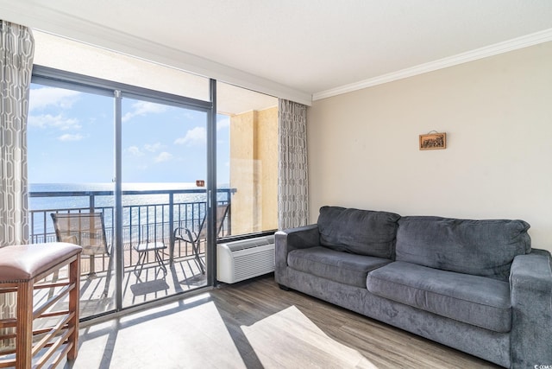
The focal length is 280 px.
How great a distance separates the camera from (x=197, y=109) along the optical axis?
3195 mm

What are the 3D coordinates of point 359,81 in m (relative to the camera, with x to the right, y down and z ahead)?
(1.09, -1.35, 3.63)

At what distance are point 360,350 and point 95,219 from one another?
100 inches

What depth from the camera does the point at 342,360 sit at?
1.96 metres

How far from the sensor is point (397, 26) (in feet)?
7.64

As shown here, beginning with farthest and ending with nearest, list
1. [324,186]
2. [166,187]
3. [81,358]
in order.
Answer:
1. [324,186]
2. [166,187]
3. [81,358]

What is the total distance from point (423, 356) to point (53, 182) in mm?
3233

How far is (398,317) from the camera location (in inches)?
91.4

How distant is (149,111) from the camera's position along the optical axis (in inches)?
113

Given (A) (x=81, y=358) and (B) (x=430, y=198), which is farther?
(B) (x=430, y=198)

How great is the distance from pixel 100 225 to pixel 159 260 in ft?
2.53

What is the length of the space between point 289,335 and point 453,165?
2.37 metres

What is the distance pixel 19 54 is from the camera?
2070mm

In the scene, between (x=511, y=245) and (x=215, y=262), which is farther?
(x=215, y=262)

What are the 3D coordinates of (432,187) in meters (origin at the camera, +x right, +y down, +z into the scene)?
(1.74, 0.03, 3.08)

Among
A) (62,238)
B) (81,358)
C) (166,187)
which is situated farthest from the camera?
(166,187)

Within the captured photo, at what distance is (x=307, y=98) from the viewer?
4176 millimetres

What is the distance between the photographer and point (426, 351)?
6.83 feet

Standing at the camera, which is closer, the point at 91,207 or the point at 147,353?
the point at 147,353

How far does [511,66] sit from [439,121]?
74cm

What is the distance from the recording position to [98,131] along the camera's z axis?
2.57m

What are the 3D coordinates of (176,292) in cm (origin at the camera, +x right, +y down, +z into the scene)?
(-109, 118, 303)

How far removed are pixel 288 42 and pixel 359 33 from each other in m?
0.64
